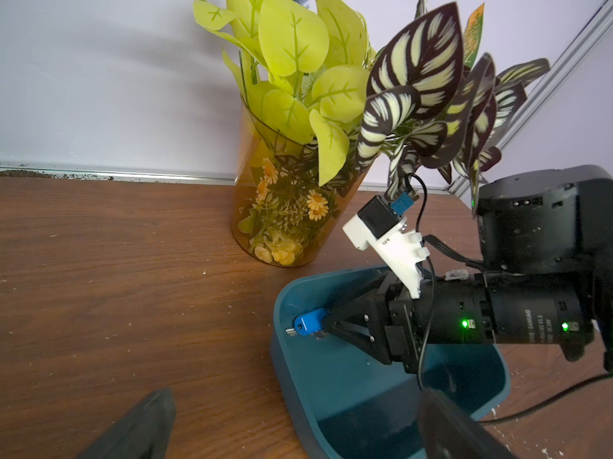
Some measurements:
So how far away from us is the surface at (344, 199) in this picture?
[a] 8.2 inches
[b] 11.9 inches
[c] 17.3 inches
b
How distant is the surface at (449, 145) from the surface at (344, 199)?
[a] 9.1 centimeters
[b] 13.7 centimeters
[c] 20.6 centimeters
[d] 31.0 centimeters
b
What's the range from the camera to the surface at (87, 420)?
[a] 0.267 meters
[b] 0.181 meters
b
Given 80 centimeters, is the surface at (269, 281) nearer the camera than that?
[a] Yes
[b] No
a
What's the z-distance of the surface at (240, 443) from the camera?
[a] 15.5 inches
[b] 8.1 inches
b
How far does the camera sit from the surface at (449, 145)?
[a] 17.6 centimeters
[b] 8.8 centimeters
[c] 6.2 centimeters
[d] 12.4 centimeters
a
